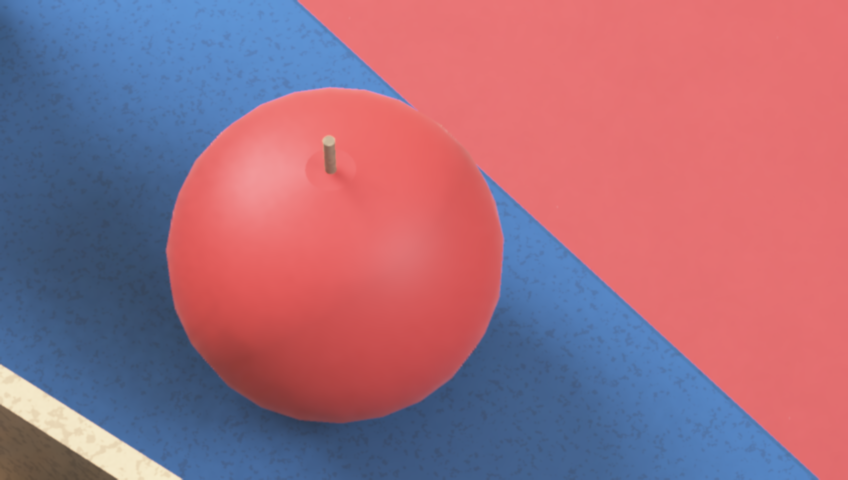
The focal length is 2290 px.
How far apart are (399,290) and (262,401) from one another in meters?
0.043

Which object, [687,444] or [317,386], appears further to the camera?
[687,444]

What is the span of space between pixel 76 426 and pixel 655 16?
129.3 centimetres

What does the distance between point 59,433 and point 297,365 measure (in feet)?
0.197

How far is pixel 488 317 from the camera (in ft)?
1.585

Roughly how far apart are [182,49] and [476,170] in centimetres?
10.9

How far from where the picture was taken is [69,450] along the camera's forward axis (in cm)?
41.9

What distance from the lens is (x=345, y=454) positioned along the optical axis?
501 millimetres

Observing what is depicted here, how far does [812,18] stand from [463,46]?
25.7 cm

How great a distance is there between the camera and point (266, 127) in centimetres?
47.2

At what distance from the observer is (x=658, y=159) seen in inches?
63.37

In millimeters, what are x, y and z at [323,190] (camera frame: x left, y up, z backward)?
(20, 10, -459)

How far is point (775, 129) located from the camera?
1623 mm

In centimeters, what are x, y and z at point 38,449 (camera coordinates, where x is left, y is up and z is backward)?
(7.2, -3.9, -43.0)

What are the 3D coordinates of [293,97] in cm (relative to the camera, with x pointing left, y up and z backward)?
(2.7, 3.0, -48.2)

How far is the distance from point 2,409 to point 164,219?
11.6cm

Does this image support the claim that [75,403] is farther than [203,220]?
Yes

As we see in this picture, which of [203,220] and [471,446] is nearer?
[203,220]

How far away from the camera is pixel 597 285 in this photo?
524 mm

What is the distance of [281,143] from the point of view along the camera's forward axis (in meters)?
0.467

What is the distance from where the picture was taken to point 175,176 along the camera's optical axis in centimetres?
54.0
